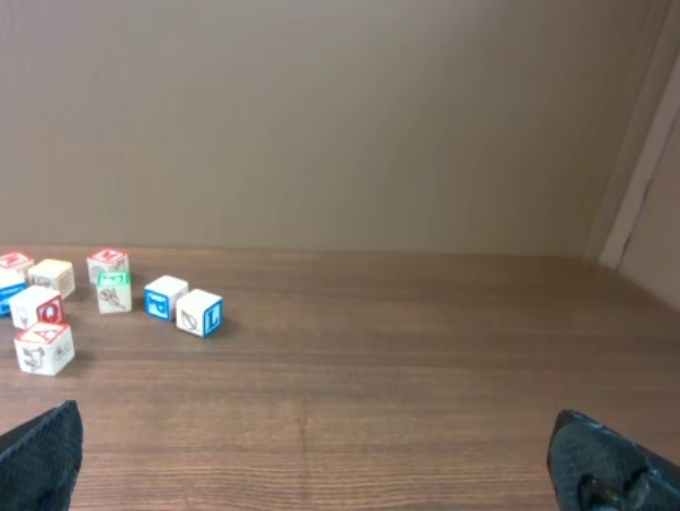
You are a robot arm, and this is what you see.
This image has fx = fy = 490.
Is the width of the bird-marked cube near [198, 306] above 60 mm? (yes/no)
No.

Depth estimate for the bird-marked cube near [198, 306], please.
Approximately 446 mm.

